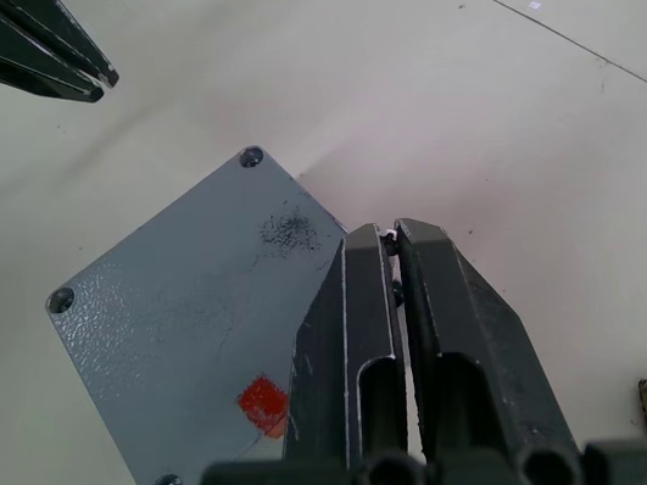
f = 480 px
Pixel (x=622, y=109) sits 19 centimeters from the camera.
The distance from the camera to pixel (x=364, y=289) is 8 centimeters.
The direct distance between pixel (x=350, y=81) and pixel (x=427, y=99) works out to 4 centimeters.
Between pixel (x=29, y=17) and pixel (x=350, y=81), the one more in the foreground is pixel (x=29, y=17).
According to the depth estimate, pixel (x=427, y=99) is 21 centimeters from the camera.
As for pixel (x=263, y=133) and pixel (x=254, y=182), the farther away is pixel (x=263, y=133).
